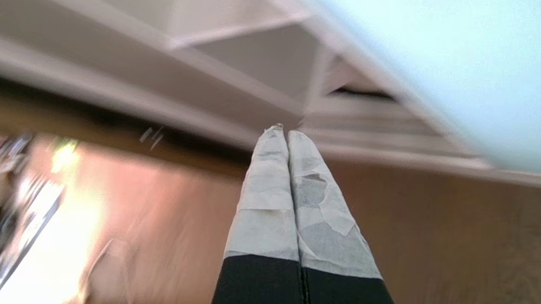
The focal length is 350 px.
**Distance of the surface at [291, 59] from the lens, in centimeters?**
~91 centimeters

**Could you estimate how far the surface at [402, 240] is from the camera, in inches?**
~32 inches

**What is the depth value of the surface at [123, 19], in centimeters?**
~62 centimeters

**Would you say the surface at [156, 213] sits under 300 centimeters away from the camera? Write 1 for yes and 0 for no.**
1

